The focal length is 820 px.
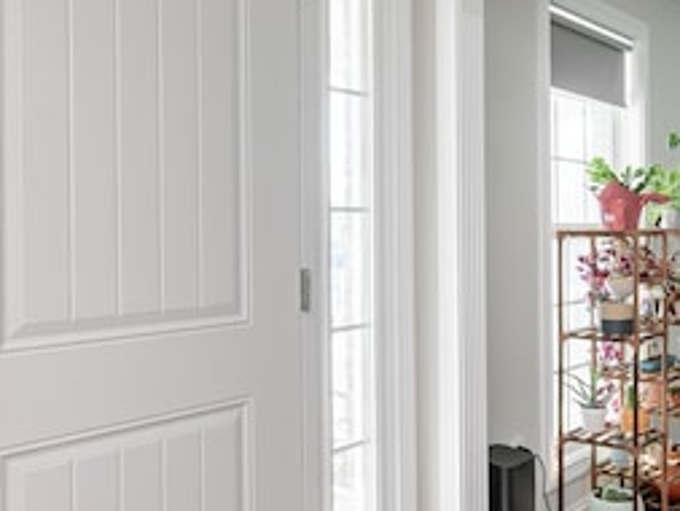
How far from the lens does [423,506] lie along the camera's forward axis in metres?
2.49

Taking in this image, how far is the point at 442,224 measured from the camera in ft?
7.92

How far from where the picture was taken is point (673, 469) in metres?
3.49

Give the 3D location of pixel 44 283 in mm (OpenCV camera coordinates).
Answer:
(-557, 52, 1617)

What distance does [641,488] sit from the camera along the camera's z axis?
3.36 metres

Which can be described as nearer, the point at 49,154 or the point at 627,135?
the point at 49,154

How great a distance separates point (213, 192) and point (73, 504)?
716 millimetres

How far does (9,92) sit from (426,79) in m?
1.24

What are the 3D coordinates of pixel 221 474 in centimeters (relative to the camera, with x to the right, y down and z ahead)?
(-27, 51, 196)

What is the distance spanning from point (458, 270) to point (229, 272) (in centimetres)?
73

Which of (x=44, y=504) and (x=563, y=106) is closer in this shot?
(x=44, y=504)

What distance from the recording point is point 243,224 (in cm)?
199

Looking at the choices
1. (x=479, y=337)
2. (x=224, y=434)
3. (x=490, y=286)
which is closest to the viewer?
(x=224, y=434)

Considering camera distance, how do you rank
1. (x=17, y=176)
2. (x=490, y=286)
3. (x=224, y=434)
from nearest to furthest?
(x=17, y=176) → (x=224, y=434) → (x=490, y=286)

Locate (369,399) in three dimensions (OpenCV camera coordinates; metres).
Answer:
(0.09, 0.41, 2.37)

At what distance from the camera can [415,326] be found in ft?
8.05

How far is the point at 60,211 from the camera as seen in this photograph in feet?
5.37

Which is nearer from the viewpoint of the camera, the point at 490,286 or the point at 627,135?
the point at 490,286

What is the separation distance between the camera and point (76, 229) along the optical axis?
1.67 meters

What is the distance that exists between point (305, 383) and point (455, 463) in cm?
57

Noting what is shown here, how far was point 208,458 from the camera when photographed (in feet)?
6.33

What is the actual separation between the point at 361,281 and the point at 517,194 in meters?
1.02

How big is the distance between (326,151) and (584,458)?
1992mm
